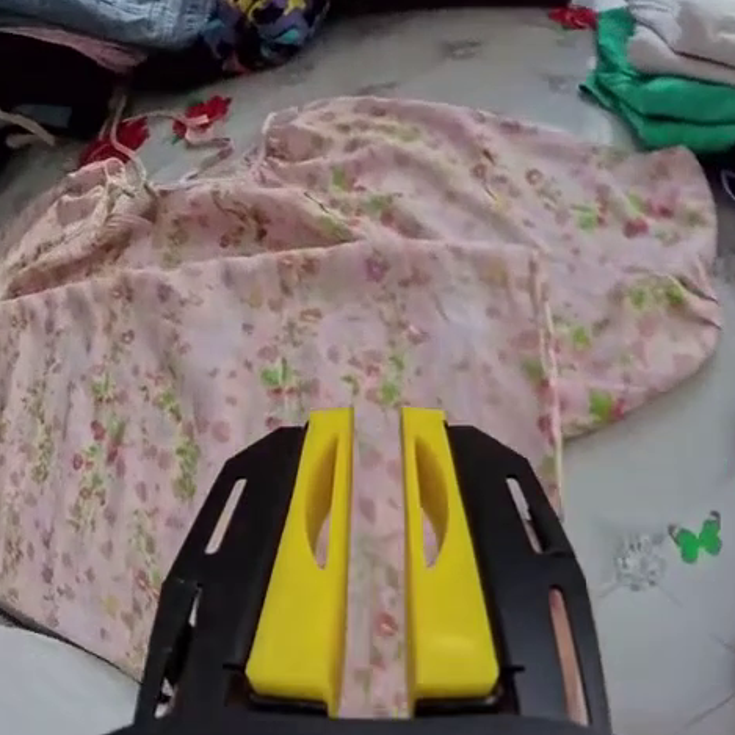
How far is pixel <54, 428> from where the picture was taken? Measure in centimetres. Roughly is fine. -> Close to 41 cm.
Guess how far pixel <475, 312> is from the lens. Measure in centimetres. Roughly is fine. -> That's 34 cm.
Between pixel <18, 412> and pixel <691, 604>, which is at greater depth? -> The farther one is pixel <18, 412>.
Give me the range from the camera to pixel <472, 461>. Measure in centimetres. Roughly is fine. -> It's 10 cm away.
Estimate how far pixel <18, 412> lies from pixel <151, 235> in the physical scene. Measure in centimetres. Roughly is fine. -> The distance is about 27 cm.
